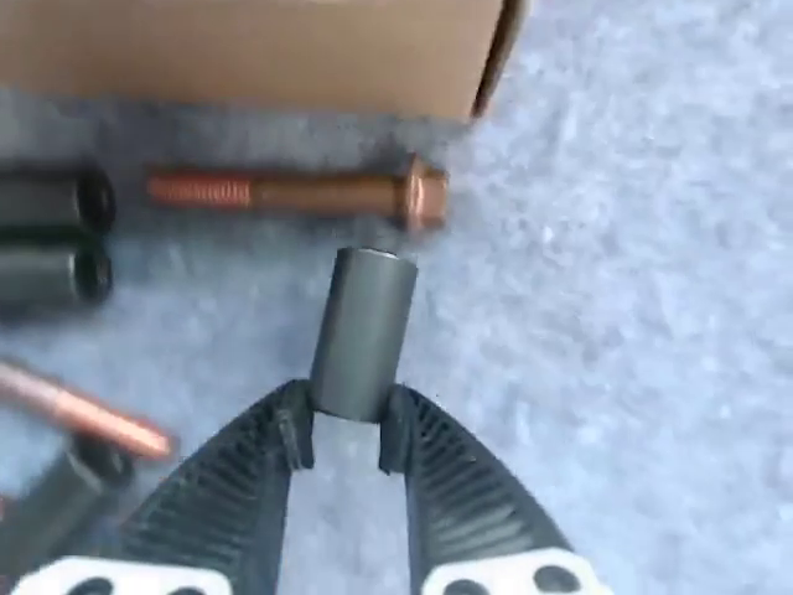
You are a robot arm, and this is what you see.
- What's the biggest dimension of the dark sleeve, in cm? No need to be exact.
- about 4 cm
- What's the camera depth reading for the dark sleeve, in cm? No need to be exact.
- about 12 cm
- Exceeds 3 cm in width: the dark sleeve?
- no
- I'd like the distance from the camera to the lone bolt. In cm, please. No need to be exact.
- about 14 cm
